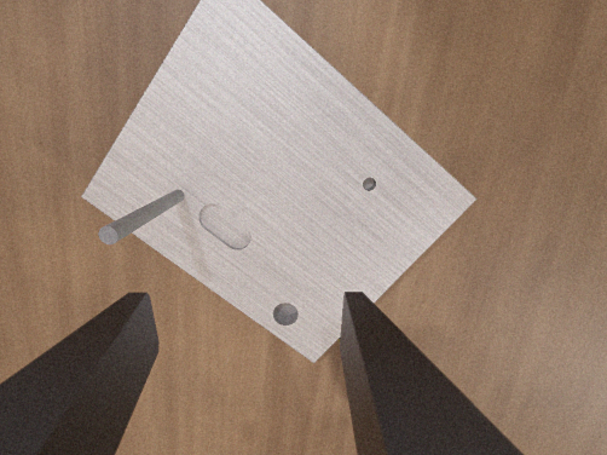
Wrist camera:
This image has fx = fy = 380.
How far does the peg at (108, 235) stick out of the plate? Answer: ~2.7 in
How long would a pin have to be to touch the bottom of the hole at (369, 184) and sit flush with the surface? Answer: ~0.3 in
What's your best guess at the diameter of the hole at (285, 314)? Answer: ~0.5 in
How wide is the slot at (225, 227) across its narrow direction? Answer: ~0.6 in
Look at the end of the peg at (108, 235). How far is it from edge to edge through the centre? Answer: ~0.2 in
